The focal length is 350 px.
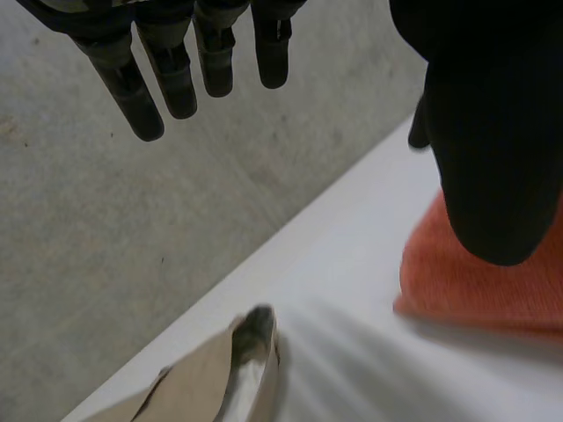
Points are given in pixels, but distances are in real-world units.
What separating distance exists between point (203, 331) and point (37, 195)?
339mm

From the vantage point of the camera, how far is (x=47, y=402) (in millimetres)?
560

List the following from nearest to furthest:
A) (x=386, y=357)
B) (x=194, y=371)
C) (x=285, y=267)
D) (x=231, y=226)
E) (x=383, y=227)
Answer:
1. (x=386, y=357)
2. (x=194, y=371)
3. (x=383, y=227)
4. (x=285, y=267)
5. (x=231, y=226)

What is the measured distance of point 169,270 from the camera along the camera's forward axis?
617mm

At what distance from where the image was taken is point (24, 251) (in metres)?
0.54

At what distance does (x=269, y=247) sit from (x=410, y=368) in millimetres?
421

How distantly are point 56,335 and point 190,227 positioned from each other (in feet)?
0.90

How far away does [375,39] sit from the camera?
74.3 cm

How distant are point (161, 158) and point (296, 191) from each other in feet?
0.86

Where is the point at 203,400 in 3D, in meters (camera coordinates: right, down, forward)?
(-0.069, 0.164, 0.302)

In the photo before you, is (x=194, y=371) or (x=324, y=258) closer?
(x=194, y=371)

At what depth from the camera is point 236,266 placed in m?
0.66

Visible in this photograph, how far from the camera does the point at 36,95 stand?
0.53m

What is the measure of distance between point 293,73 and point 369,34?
0.21 metres

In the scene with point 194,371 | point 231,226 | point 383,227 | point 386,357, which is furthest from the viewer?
point 231,226

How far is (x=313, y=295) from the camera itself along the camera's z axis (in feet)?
1.27

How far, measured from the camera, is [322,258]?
17.88 inches

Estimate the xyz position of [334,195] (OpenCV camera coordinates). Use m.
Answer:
(0.098, -0.034, 0.650)

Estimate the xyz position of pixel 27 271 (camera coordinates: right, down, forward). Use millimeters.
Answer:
(-403, 91, 541)

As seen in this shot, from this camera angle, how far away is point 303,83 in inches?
27.16

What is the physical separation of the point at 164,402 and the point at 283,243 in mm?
325

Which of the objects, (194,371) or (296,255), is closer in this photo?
(194,371)
